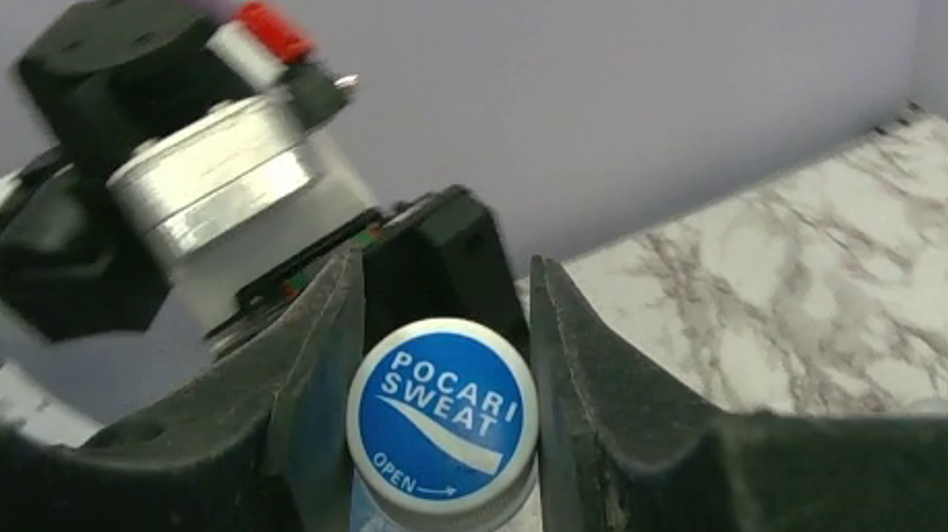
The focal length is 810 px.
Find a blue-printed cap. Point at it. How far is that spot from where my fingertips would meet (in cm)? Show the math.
Where the fingertips would meet: at (456, 276), depth ~ 14.9 cm
Blue-printed cap: at (443, 396), depth ~ 10.9 cm
Ahead = object depth - fingertip depth = 10.9 - 14.9 = -4.0 cm
Right of the fingertips ~ 0.0 cm
Down from the fingertips ~ 1.1 cm
Straight-line distance = sqrt(ahead**2 + right**2 + down**2) = sqrt((-4.0)**2 + 0.0**2 + 1.1**2) = 4.1 cm
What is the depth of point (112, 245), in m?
0.31
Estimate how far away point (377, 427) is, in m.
0.11
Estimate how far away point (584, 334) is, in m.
0.10
